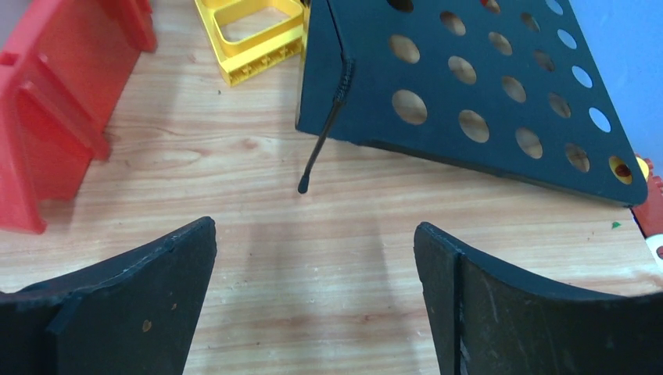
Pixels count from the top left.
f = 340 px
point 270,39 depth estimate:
9 inches
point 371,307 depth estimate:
7 inches
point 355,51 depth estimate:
7 inches
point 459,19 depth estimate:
9 inches
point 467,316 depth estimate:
4 inches
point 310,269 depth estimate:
8 inches
